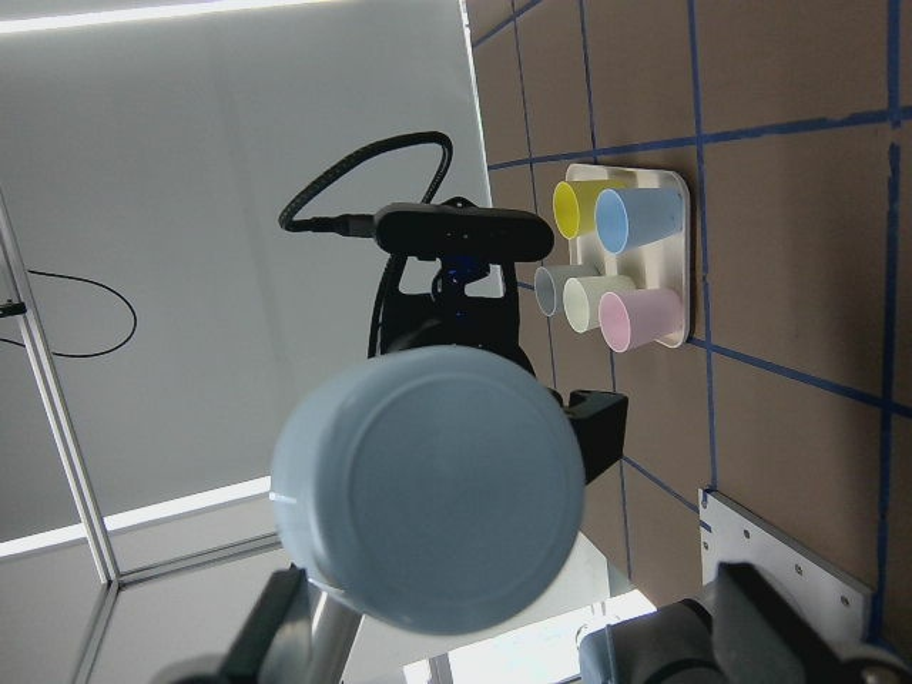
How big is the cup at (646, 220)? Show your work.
Actual span ≈ 10.0 cm
Endpoints: (596, 220), (681, 220)
Span in pixels = 681 - 596 = 85 px
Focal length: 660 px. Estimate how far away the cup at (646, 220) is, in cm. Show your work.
Depth = focal length * actual span / span in pixels = 660 * 10.0 / 85 = 77.6 cm
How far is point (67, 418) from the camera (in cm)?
127.7
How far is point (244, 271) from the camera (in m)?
2.22
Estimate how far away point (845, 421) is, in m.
0.61
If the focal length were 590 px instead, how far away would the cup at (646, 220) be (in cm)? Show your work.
Depth = focal length * actual span / span in pixels = 590 * 10.0 / 85 = 69.4 cm
